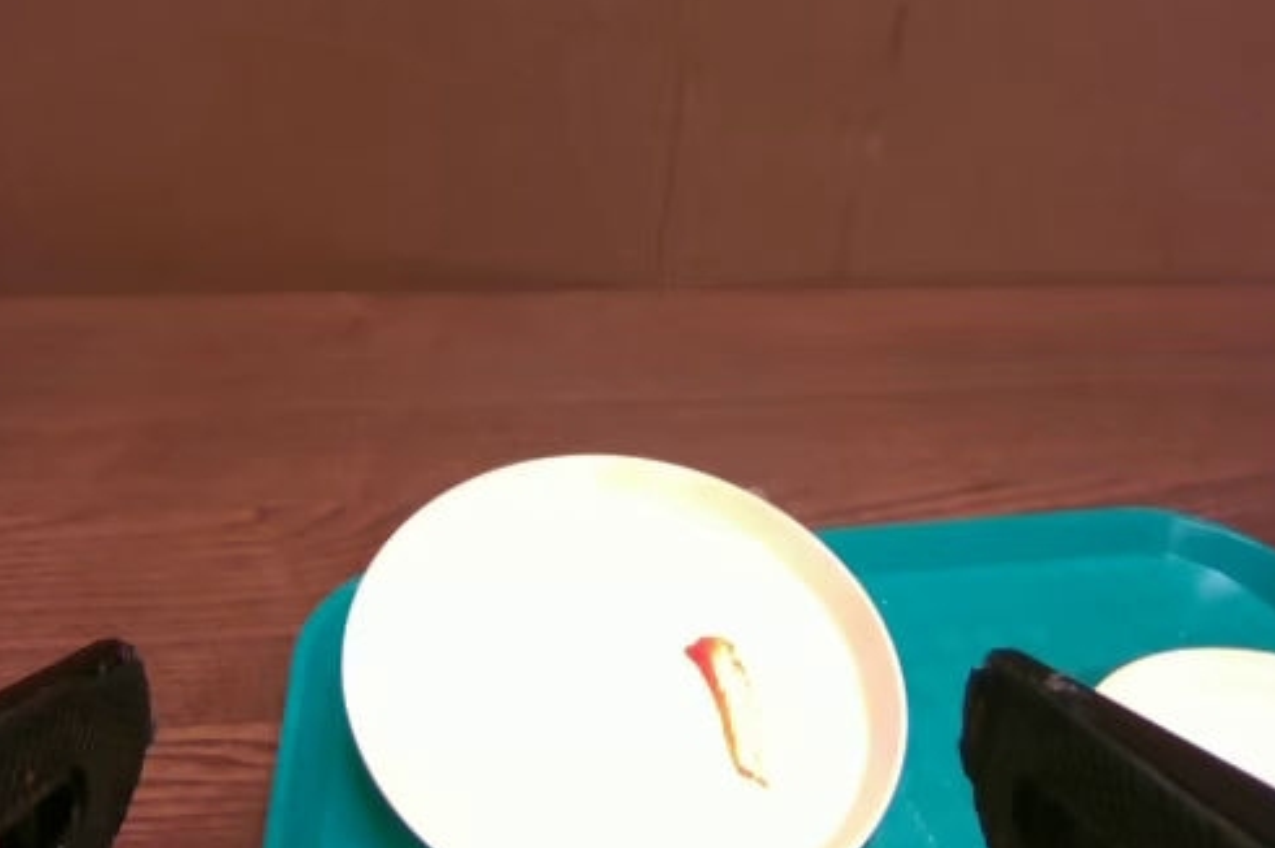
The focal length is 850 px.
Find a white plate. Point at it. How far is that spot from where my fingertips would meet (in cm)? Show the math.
Where the fingertips would meet: pixel (549, 686), depth: about 9.5 cm
White plate: pixel (534, 719), depth: about 28.5 cm
Forward = object depth - fingertip depth = 28.5 - 9.5 = 19.0 cm
Right of the fingertips: about -0.7 cm
Down from the fingertips: about 7.8 cm
Distance = sqrt(forward^2 + right^2 + down^2) = sqrt(19.0^2 + (-0.7)^2 + 7.8^2) = 20.6 cm
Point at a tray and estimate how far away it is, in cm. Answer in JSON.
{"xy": [1112, 583], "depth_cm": 36.2}
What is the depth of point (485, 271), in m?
0.605
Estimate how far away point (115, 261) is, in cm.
58.1
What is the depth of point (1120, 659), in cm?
32.4
